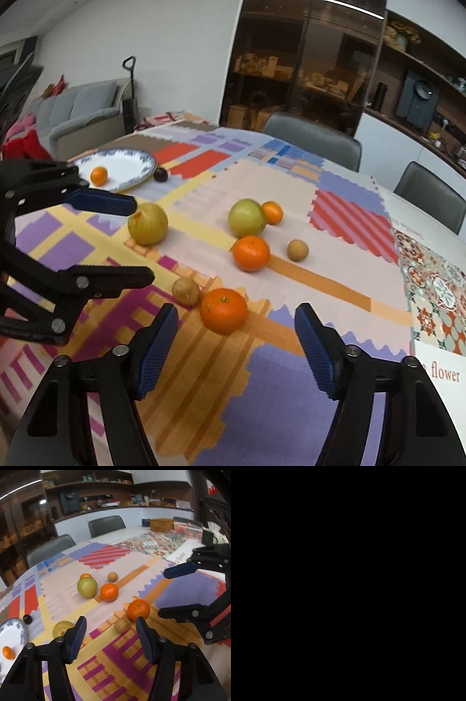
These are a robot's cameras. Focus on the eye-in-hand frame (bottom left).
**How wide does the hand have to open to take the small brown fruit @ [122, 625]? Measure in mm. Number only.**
28

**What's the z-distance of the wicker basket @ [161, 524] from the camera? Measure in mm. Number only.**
620

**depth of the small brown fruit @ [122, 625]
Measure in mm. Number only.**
168

